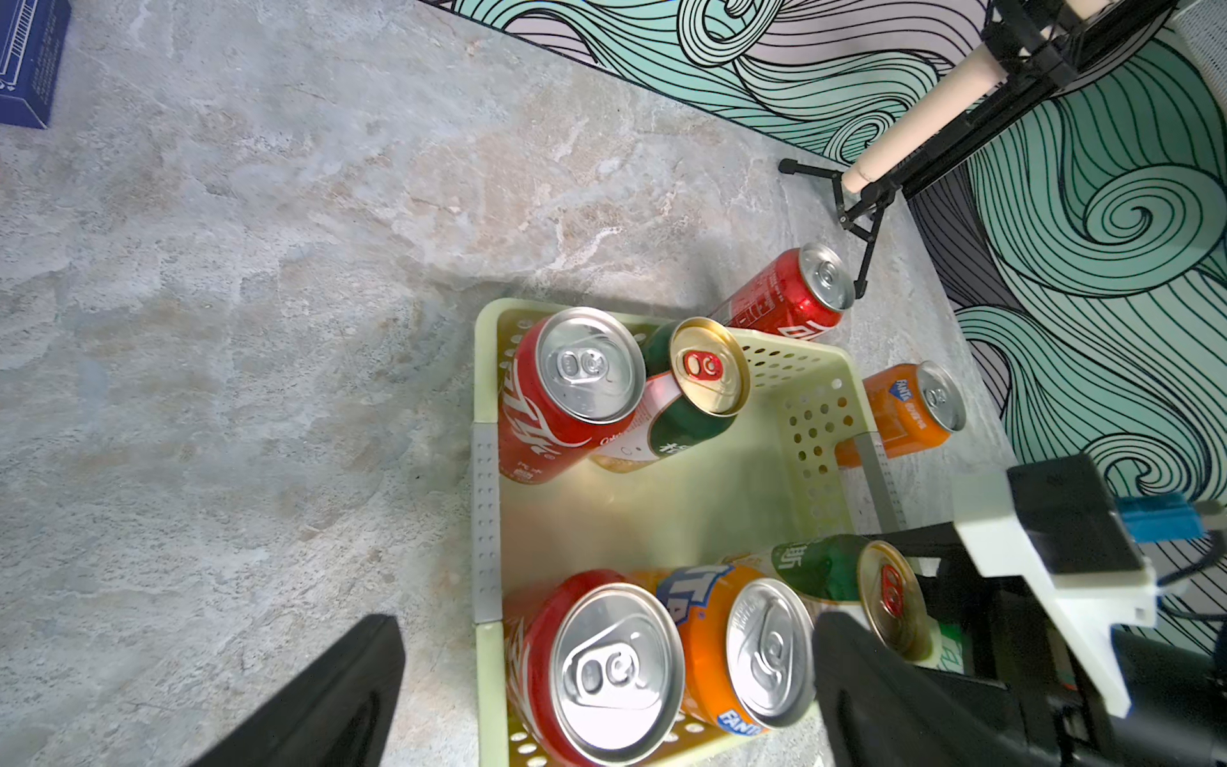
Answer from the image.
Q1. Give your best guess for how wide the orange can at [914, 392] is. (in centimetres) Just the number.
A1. 7.0

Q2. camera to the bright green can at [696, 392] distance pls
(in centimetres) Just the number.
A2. 21.8

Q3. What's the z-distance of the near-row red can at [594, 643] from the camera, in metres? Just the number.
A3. 0.157

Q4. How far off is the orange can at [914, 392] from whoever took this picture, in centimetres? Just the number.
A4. 31.7

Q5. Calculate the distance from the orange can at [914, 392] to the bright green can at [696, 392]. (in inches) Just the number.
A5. 8.1

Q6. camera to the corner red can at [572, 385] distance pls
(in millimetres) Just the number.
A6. 189

